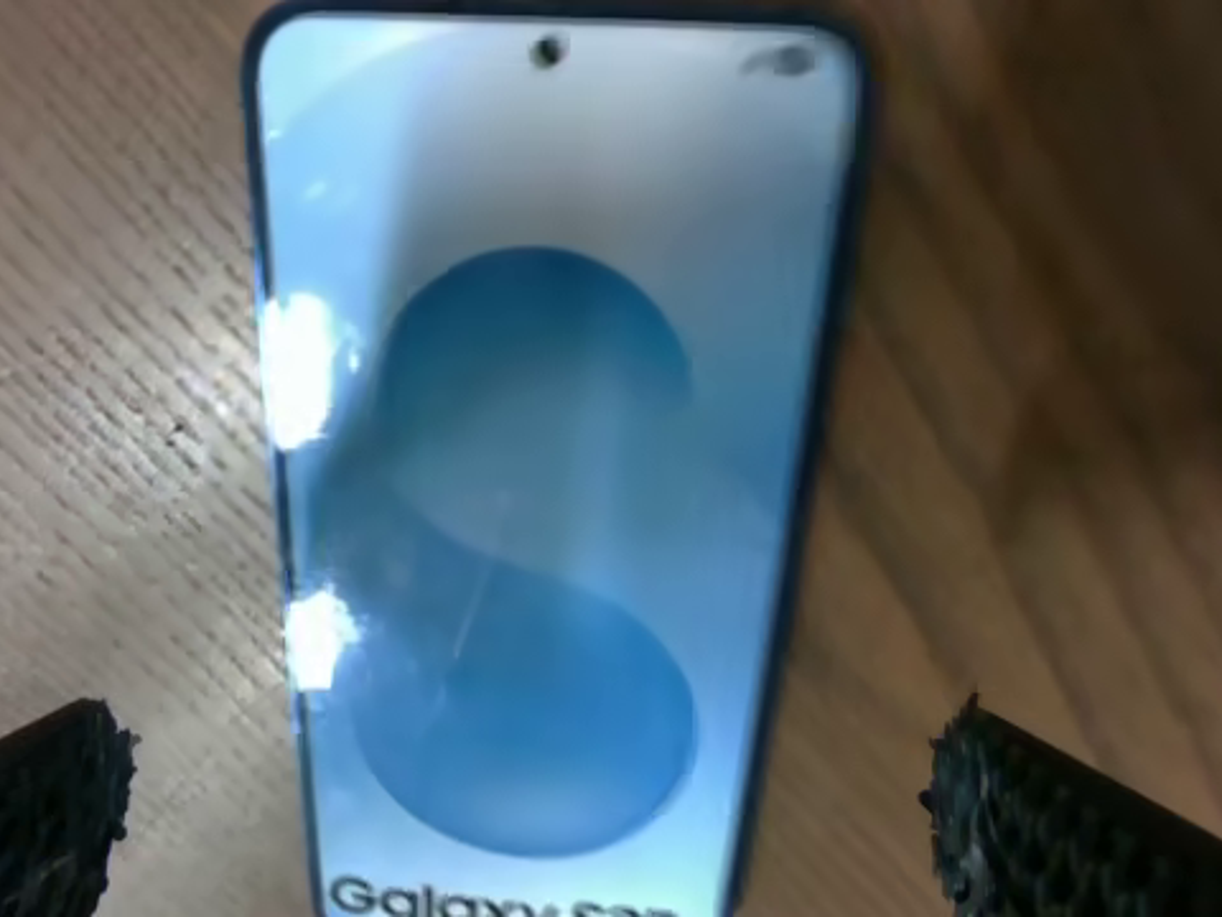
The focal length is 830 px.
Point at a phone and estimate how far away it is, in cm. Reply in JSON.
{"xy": [561, 179], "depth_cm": 10.1}
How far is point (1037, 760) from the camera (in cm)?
7.8
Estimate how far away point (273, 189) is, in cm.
10.4
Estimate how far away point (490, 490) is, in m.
0.117
